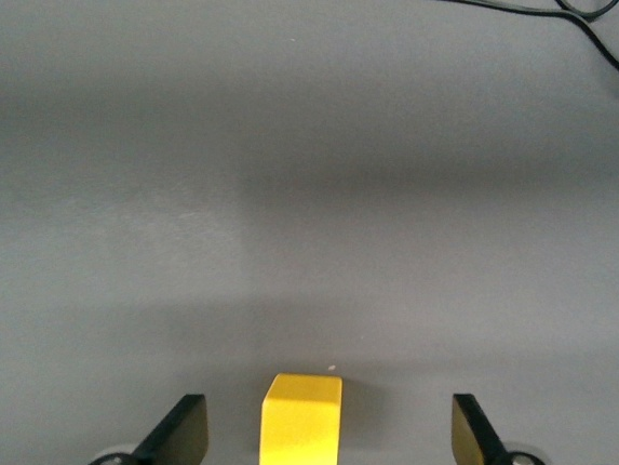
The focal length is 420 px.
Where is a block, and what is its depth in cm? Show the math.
Location: (301, 425)
Edge pixels: (261, 422), (341, 427)
Size in pixels = √((341 - 261)² + (427 - 422)²) = 80 px
True size ≈ 5.1 cm
Depth = focal length × true size / size in pixels = 420 × 5.1 / 80 = 26.8 cm
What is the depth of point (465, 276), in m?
0.313
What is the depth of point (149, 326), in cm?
31.7
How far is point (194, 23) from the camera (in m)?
0.306
